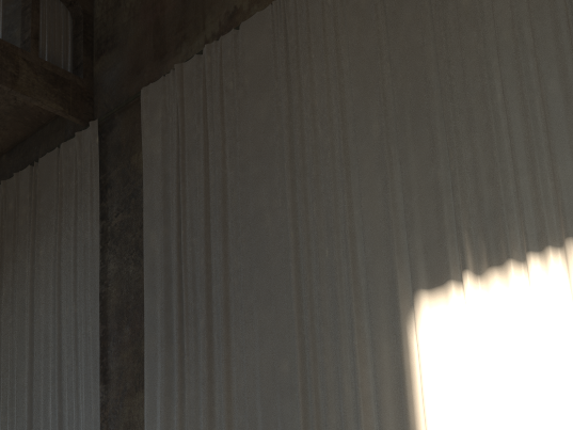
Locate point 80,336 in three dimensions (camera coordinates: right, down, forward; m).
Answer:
(-2.81, 1.65, 12.83)

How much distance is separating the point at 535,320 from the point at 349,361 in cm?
212

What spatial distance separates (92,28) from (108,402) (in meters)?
5.94

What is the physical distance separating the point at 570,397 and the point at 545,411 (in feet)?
0.95

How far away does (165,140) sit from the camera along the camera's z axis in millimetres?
12729

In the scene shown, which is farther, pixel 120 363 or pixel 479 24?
pixel 120 363

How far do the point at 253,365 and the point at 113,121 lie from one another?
5148 mm

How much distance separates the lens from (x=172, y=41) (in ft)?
44.4

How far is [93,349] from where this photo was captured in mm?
12572

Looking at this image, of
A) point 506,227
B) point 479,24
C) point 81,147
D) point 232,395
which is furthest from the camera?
point 81,147

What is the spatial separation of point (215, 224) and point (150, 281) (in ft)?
4.06

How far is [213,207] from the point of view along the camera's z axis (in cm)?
1168

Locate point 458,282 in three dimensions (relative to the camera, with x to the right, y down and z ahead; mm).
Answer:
(1617, 625, 8831)

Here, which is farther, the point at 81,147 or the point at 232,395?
the point at 81,147

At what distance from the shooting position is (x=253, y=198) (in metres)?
11.2

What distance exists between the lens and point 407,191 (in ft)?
31.3

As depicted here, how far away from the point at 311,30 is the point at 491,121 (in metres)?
3.03

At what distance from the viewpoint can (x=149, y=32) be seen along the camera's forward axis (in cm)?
1399

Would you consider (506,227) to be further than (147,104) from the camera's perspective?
No

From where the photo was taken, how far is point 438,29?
9.91 meters

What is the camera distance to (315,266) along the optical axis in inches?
402

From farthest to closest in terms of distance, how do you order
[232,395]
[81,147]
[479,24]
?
[81,147] > [232,395] > [479,24]

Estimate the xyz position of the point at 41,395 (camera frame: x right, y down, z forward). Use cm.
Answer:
(-347, 252, 1314)
